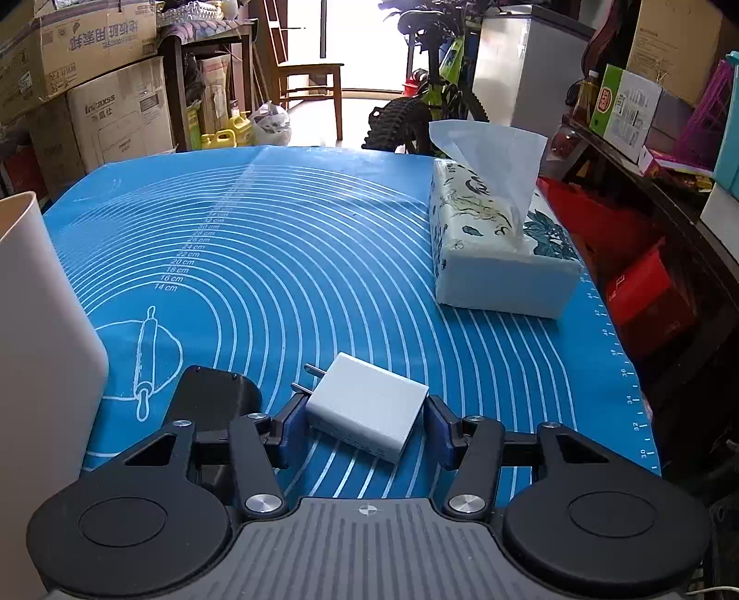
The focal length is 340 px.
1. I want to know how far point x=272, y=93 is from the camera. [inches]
56.9 inches
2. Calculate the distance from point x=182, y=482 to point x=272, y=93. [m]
1.908 metres
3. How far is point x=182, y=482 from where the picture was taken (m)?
0.059 metres
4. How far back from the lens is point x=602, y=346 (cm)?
20.1 centimetres
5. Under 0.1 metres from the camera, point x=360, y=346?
no
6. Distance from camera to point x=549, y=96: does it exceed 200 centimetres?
no
